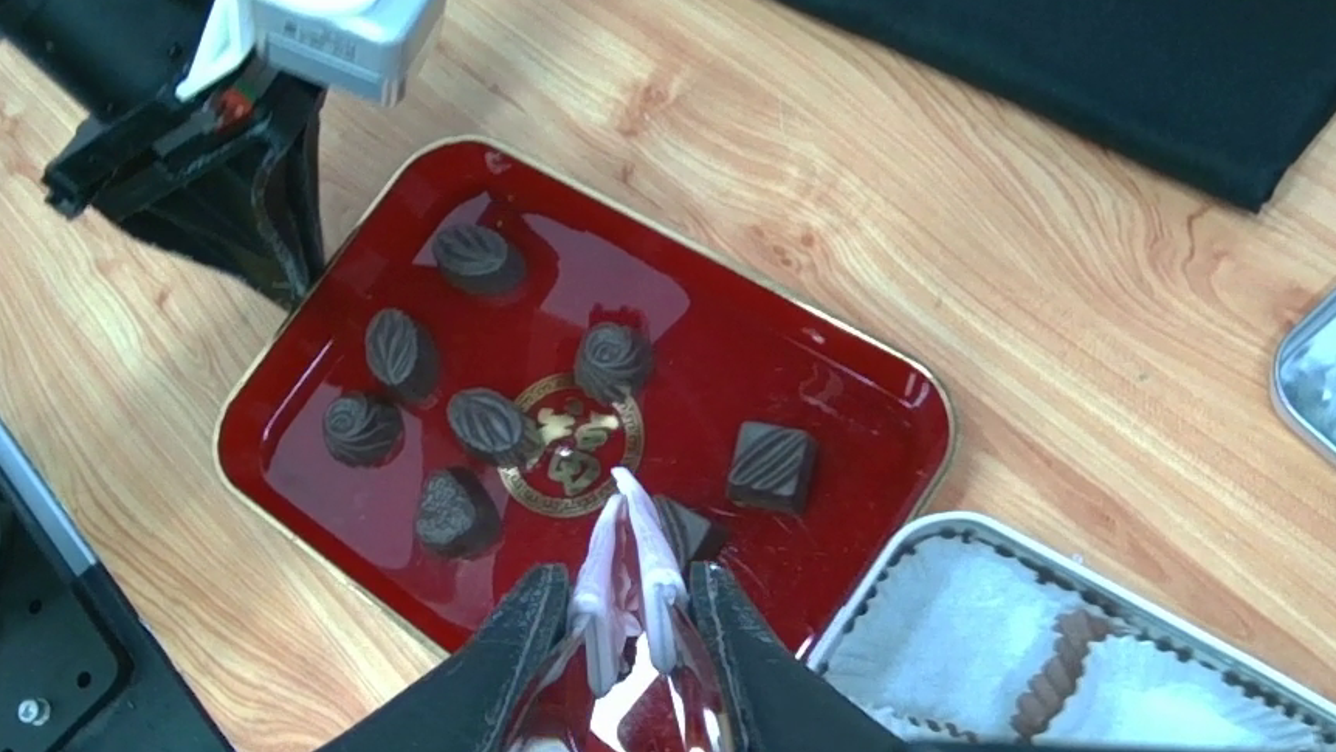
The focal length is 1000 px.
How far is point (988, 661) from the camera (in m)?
0.289
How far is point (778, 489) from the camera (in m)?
0.338
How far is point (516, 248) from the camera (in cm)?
39.0
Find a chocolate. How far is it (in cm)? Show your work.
Location: (769, 479)
Edge pixels: (763, 508), (779, 427)
Apparent size = sqrt((779 - 763)^2 + (508 - 427)^2) = 83 px
Actual size ≈ 2.8 cm
Distance from the camera = focal length * actual size / apparent size = 1000 * 2.8 / 83 = 33.7 cm
